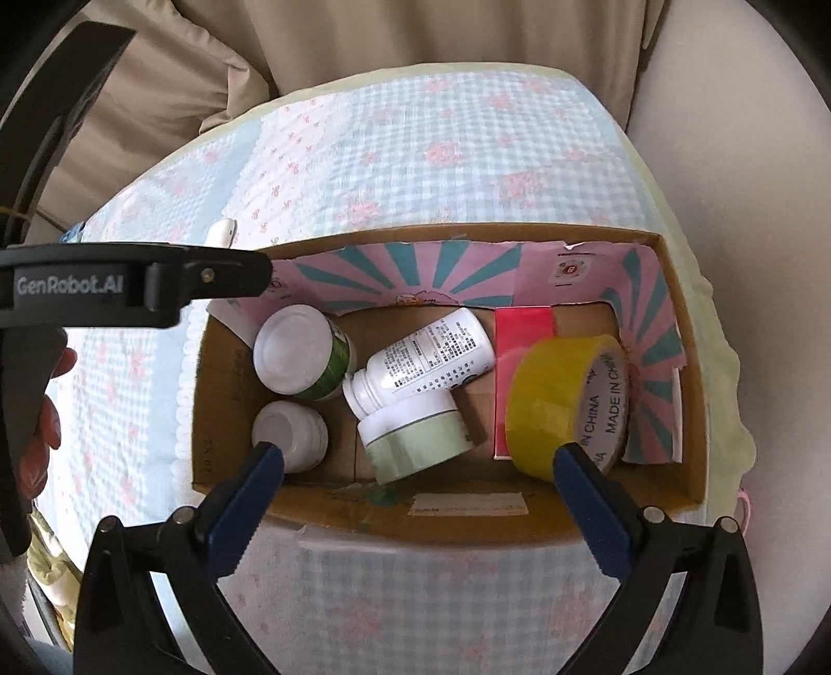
- If this photo were rotated 90 degrees clockwise, would the yellow tape roll at pixel column 566, row 405 end up nearer the top or bottom?
Options: bottom | top
- bottom
- Which side, right or left, should the arm veer to deliberately nudge the yellow tape roll at pixel column 566, row 405?
Options: left | right
- right
- If you traced a finger across the picture starting from its left side, would it hit the small white jar at pixel column 291, row 434 after the pale green jar at pixel column 416, row 442?
Options: no | yes
- no
- Suppose a detector swapped the horizontal pixel positions of the white bottle at pixel column 421, row 361 and the small white jar at pixel column 291, row 434, with x growing rightward. Would the x-value it gives the white bottle at pixel column 421, row 361 be too large or too small?
Options: too large | too small
- too small
